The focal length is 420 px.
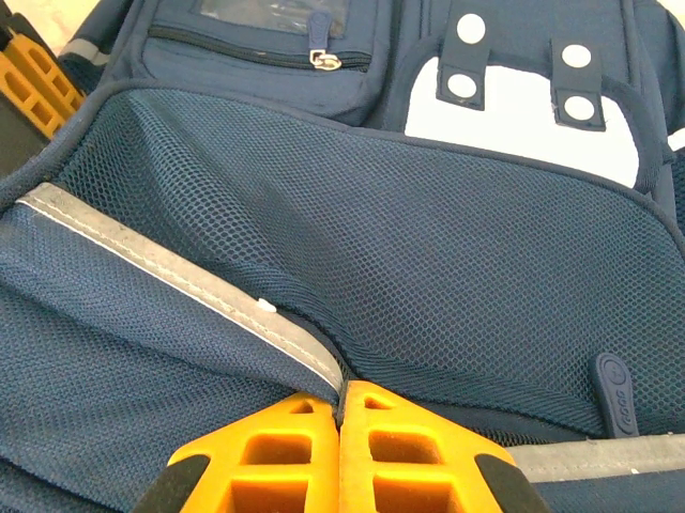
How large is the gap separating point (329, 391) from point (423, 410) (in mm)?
18

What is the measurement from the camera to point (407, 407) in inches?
3.08

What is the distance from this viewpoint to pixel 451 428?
71 millimetres

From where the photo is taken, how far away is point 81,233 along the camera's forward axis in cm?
8.8

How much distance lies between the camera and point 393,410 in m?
0.078

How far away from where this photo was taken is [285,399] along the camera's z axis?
0.272ft

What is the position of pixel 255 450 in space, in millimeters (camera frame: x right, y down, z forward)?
(-15, 33, 70)

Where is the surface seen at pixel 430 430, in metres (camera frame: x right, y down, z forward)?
(0.015, 0.030, 0.071)

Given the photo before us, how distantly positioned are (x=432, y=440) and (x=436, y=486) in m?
0.011

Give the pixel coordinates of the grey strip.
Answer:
(161,262)

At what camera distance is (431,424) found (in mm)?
72

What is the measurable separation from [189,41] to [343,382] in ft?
0.695

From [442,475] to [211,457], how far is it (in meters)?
0.034

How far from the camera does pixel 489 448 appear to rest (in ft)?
0.214

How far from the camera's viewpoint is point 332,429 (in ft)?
0.233
